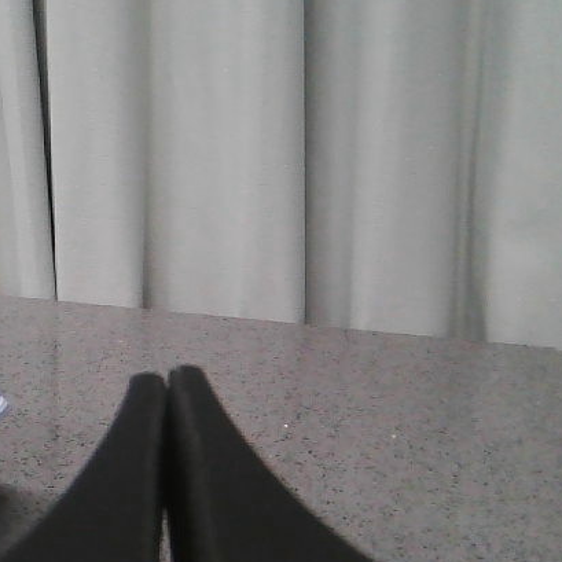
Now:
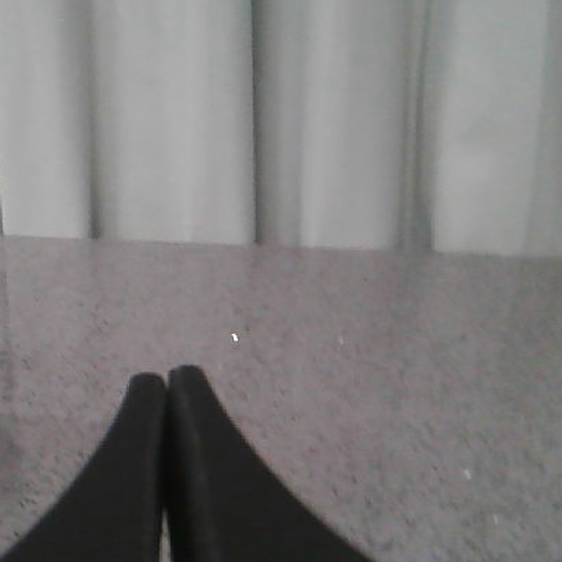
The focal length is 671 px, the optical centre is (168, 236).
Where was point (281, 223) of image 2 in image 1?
[330, 304]
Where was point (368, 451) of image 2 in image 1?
[423, 557]
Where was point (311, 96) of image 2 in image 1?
[365, 183]
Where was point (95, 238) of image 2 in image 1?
[146, 308]
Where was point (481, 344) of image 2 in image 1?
[537, 447]
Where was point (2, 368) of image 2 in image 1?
[57, 442]
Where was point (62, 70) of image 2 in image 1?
[124, 148]
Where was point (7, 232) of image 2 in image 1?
[62, 299]
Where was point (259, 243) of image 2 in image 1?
[308, 323]
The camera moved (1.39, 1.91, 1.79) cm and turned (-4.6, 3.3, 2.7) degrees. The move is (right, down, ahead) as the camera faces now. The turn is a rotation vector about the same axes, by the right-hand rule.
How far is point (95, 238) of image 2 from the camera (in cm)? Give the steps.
In image 1: (146, 308)
Lens distortion: small
Without the rotation = (146, 308) rotated by (4.6, -3.3, -2.7) degrees = (110, 256)
Shift in y = 256 - 238 = 18 px
Pixels from centre = 256 - 236 = 20 px
Depth = (focal length · move down - pixels from centre · move ahead) / shift = (671 · 1.91 - 20 · 1.79) / 18 = (1281.61 - 35.8) / 18 = 1245.81 / 18 = 69.2 cm
